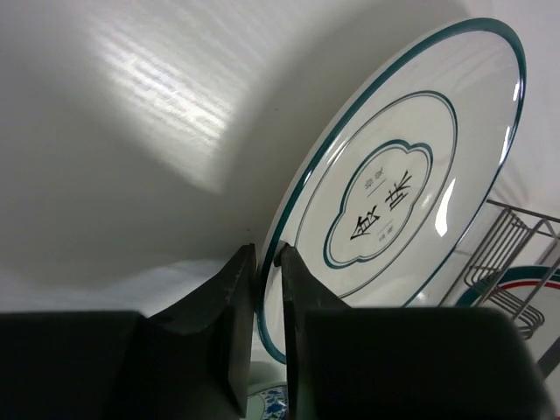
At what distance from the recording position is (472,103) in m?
0.193

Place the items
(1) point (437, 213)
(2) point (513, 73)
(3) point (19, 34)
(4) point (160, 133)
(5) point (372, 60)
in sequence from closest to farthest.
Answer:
(3) point (19, 34) < (4) point (160, 133) < (5) point (372, 60) < (2) point (513, 73) < (1) point (437, 213)

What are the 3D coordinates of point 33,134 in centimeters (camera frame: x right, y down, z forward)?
(-6.0, -1.8, 8.1)

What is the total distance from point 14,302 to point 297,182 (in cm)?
10.1

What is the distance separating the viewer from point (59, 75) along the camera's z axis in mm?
78

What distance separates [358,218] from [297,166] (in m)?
0.064

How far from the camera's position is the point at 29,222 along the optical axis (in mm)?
90

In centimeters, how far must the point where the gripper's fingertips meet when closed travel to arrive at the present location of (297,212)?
2.2

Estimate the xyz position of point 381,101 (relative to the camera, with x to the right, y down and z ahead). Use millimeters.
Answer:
(43, -48, 150)

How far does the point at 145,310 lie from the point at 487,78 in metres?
0.205

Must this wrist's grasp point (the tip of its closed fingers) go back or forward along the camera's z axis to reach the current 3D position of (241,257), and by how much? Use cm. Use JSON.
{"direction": "back", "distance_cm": 2.5}

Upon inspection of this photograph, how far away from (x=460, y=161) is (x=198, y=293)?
0.203 metres

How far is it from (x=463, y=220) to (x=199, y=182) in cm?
24.3

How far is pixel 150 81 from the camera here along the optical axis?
9.1 centimetres

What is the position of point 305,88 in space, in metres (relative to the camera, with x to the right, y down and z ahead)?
(0.008, -0.044, 0.124)

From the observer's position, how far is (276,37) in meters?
0.107

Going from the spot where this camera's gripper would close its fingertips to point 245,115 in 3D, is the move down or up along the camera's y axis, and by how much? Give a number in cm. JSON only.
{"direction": "up", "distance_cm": 5.0}

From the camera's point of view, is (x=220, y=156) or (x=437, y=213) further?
(x=437, y=213)

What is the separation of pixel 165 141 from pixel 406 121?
4.69 inches

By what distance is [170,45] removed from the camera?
8.9 cm

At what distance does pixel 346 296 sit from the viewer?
0.229 metres

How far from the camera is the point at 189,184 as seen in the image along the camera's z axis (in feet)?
0.375

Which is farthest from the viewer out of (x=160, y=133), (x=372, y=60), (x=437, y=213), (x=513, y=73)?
(x=437, y=213)

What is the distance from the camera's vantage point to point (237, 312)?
8.6cm

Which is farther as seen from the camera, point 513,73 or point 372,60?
point 513,73

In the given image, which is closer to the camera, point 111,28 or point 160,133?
point 111,28

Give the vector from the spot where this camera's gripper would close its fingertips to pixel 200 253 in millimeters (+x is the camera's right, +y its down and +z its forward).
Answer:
(-25, -2, -16)
